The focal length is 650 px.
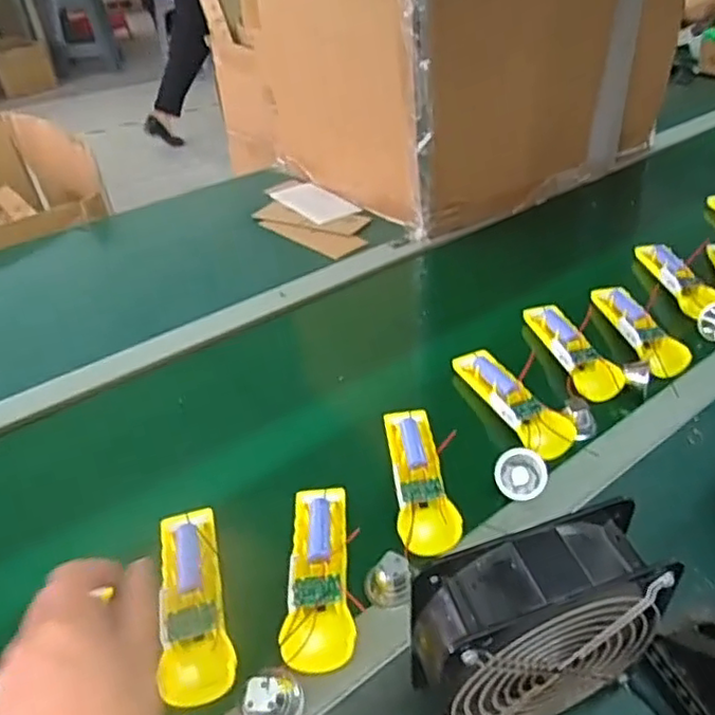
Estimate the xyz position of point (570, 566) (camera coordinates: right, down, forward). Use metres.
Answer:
(0.116, 0.113, 0.340)

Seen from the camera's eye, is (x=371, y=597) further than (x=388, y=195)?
No

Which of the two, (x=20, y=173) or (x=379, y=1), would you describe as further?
(x=20, y=173)

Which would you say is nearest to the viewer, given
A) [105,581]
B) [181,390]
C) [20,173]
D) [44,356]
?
[105,581]

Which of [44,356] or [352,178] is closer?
[44,356]

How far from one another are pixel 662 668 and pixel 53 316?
758 millimetres

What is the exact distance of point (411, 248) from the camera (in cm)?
89.8

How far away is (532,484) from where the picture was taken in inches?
22.27

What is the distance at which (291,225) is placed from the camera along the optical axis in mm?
951

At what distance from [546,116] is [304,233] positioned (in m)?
0.395

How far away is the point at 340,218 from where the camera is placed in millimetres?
963

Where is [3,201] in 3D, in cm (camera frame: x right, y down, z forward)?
(-61.5, -27.2, 121.7)

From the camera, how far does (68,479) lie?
2.642 ft

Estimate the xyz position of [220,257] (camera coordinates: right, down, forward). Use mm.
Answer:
(-181, -133, 900)

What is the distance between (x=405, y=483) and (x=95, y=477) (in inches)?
17.70

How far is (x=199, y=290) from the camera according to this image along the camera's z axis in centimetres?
85.0

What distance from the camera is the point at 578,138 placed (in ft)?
3.160

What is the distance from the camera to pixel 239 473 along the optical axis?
89.5 centimetres

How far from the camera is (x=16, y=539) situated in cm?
76.3

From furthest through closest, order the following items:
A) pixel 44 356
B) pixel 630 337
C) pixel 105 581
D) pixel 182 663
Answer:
pixel 44 356 > pixel 630 337 > pixel 182 663 > pixel 105 581

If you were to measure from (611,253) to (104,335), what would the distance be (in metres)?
0.819

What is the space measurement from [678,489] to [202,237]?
0.701 metres

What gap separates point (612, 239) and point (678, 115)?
429mm
